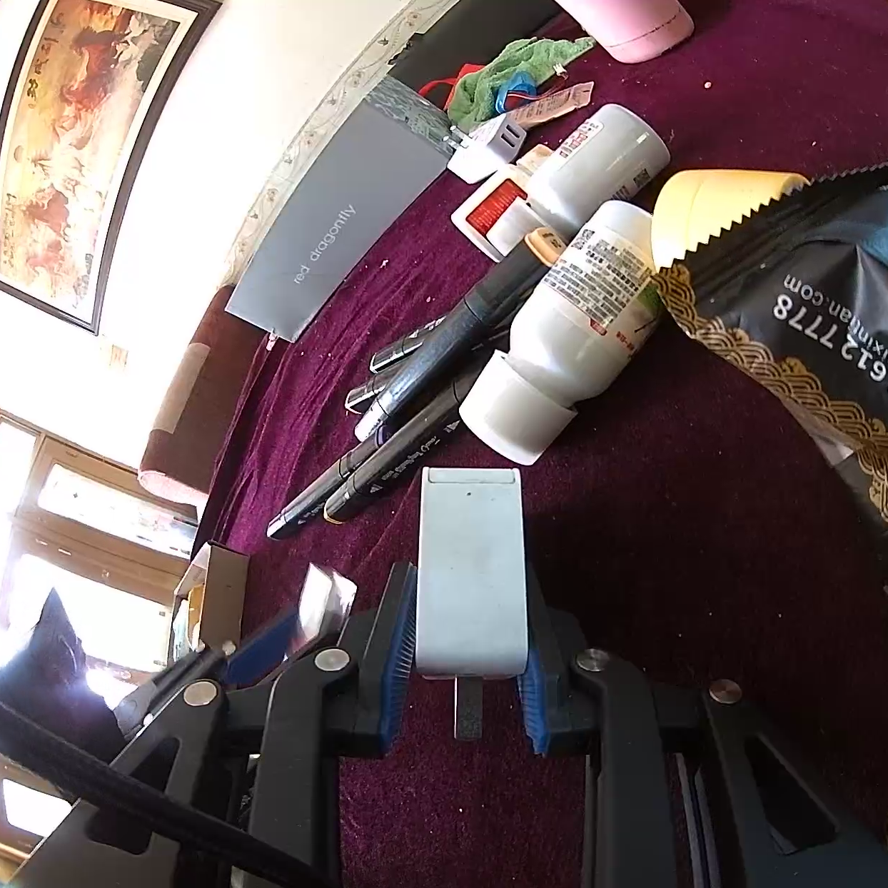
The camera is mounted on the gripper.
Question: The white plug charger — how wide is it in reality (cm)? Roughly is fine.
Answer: 2cm

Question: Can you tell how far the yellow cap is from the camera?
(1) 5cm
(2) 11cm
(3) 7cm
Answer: (3)

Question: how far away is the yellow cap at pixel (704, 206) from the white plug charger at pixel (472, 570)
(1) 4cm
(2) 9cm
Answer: (2)

